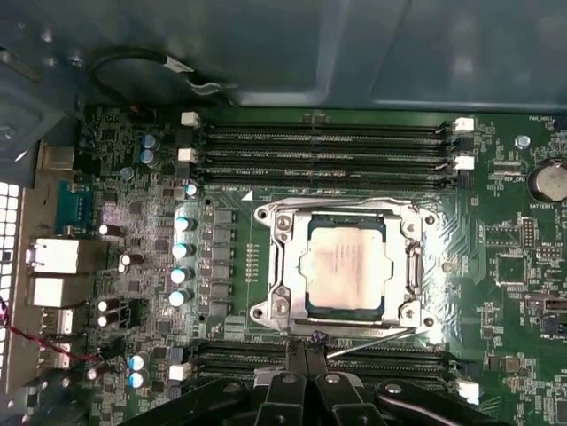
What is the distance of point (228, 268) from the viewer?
19.5 cm

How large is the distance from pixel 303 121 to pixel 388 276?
0.330ft

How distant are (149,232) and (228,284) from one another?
5.7 centimetres

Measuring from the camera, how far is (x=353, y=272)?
191 mm

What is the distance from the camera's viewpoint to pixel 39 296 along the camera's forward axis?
0.580 feet

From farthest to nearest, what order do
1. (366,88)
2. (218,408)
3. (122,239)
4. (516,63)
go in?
(122,239) > (366,88) > (516,63) > (218,408)

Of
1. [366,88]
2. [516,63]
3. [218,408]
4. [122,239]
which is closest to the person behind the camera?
[218,408]

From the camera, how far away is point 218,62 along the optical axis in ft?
0.55

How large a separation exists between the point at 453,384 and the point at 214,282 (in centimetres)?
13.7

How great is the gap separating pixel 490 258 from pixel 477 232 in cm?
1.6

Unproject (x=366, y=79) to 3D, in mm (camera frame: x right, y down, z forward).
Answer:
(42, -69, 174)

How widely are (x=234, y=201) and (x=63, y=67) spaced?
10.4cm

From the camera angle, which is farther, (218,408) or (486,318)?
(486,318)

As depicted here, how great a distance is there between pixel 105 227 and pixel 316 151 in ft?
0.41

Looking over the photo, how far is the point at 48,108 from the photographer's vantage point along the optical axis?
153 mm

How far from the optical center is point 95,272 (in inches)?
7.99

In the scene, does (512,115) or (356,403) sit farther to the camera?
(512,115)

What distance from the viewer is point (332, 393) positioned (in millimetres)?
100

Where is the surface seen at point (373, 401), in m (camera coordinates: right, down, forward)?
(0.027, 0.055, 0.104)

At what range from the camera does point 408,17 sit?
127 mm

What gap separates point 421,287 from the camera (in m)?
0.19

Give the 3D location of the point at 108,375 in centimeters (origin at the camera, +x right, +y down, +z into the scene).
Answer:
(-10.0, 9.1, 20.1)

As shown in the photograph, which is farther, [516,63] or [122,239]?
[122,239]
